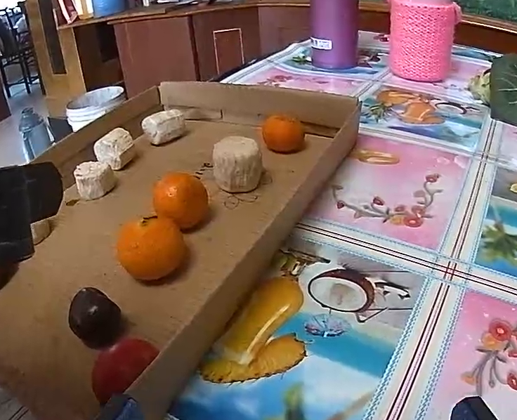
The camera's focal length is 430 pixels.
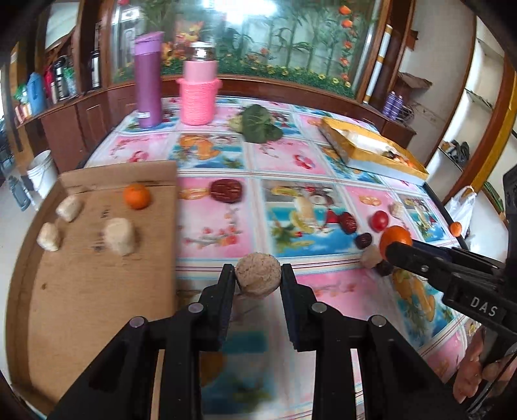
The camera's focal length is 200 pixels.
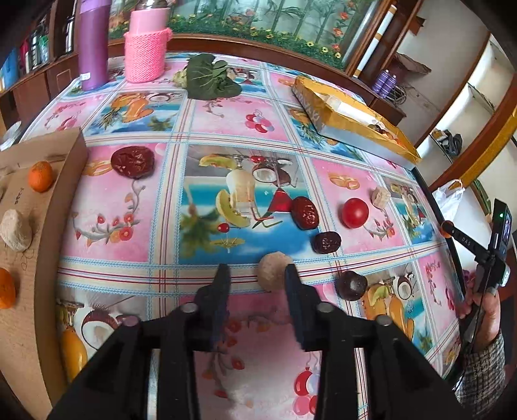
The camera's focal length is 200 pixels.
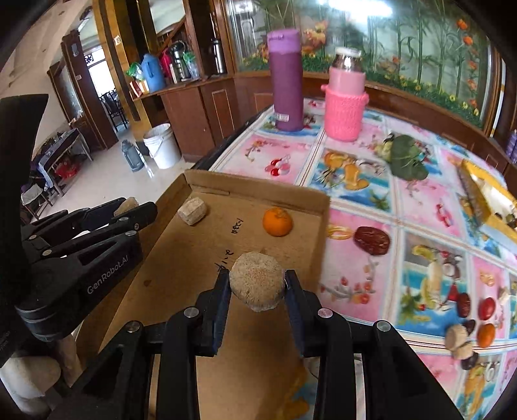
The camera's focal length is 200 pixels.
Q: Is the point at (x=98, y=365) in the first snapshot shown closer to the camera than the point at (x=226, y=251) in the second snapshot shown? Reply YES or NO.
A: YES
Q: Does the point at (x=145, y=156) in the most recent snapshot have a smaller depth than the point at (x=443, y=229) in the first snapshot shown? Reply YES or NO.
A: NO
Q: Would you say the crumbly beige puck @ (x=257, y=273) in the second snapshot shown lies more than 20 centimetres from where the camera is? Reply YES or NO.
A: NO
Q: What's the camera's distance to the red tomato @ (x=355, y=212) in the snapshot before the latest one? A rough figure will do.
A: 18 centimetres
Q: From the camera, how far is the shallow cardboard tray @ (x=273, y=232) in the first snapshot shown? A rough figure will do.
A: 21 centimetres
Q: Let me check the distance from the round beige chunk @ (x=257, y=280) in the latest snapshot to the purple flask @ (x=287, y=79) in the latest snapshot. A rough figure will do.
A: 36 centimetres
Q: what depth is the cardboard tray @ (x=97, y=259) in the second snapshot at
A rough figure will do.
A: 16 centimetres
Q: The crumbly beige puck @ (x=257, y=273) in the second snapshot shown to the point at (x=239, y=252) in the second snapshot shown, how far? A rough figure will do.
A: 9 centimetres
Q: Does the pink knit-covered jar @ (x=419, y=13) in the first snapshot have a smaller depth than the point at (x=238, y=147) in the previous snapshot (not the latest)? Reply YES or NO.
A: NO
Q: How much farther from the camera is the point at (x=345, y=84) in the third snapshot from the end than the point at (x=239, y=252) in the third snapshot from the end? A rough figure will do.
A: 90 centimetres
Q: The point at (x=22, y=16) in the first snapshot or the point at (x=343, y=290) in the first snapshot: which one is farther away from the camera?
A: the point at (x=22, y=16) in the first snapshot
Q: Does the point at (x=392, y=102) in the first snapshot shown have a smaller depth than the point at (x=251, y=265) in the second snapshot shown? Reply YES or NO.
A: NO
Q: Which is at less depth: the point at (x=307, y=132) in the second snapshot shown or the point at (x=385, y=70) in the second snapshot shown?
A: the point at (x=307, y=132) in the second snapshot shown
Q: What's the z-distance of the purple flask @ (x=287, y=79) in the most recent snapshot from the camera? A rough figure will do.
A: 30 centimetres
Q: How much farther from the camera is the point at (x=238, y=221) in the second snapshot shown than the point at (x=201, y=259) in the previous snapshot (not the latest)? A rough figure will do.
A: 9 centimetres
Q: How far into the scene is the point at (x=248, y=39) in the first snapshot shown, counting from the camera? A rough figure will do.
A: 153 centimetres
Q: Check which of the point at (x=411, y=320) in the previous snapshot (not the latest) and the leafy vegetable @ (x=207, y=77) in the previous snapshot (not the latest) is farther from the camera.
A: the leafy vegetable @ (x=207, y=77) in the previous snapshot (not the latest)
